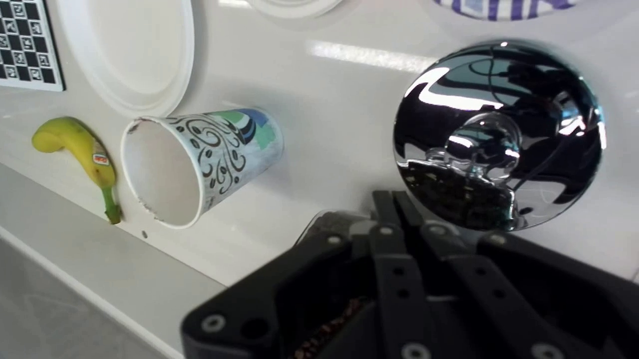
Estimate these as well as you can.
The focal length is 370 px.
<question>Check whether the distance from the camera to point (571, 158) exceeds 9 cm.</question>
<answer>Yes.</answer>
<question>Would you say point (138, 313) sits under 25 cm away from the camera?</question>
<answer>No.</answer>
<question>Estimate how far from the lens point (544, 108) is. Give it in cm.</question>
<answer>It's roughly 22.1 cm from the lens.</answer>
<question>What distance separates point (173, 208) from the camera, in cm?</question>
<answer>I'd say 29.1 cm.</answer>
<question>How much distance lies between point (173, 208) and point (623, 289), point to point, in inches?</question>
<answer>About 10.9 in, straight-line.</answer>
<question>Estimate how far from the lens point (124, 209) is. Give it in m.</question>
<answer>Its depth is about 0.531 m.</answer>
